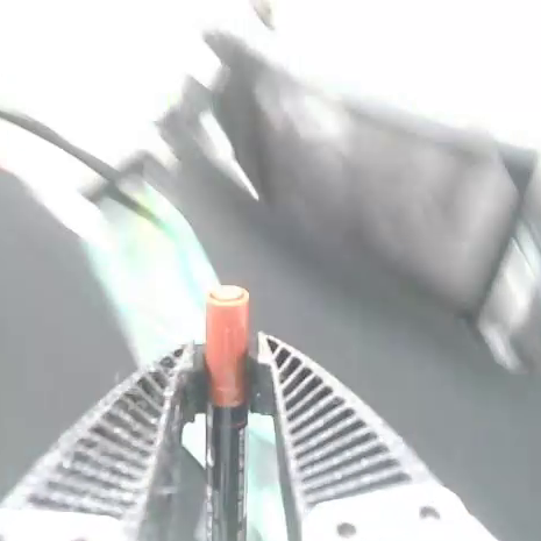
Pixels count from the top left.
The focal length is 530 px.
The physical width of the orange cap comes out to 1.0 centimeters.
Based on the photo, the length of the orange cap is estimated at 2.9 centimeters.
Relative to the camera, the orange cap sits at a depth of 12.4 centimeters.
